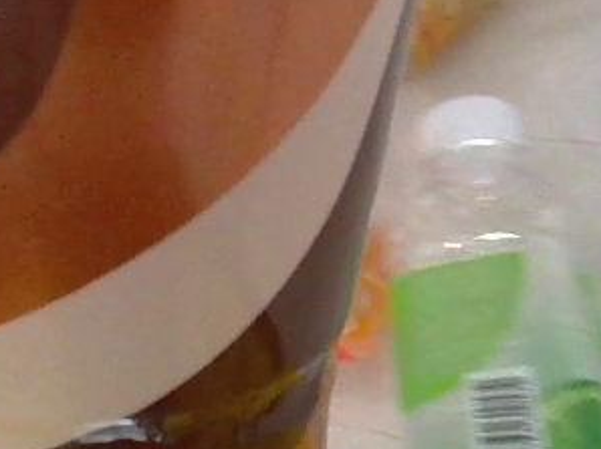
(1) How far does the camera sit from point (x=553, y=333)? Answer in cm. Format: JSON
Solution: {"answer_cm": 22.4}
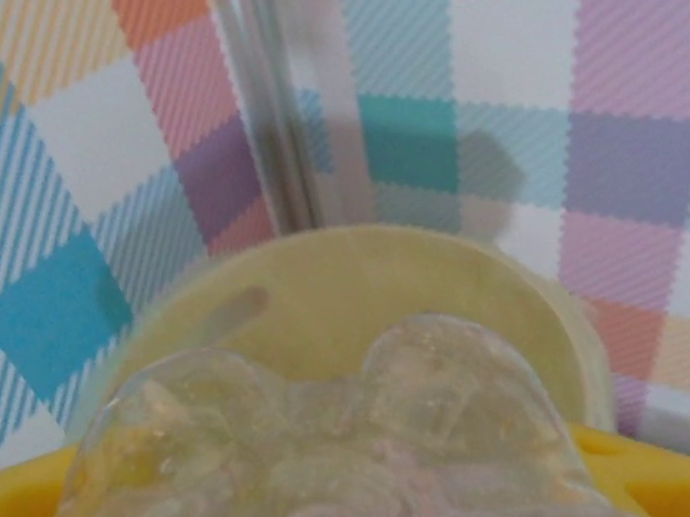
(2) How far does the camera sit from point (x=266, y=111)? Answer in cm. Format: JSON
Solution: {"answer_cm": 50.4}
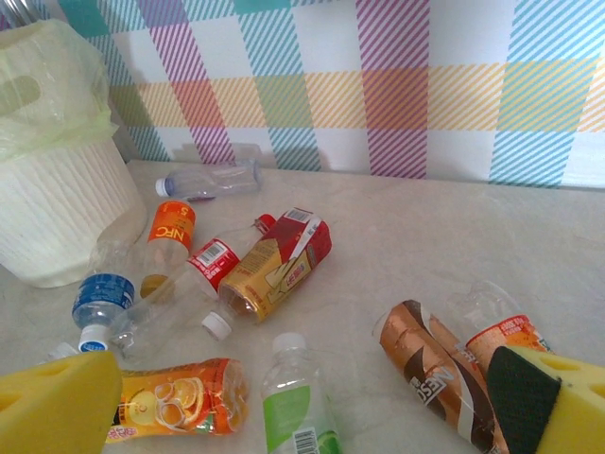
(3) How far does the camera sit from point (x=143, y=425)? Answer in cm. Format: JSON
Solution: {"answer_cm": 31.8}
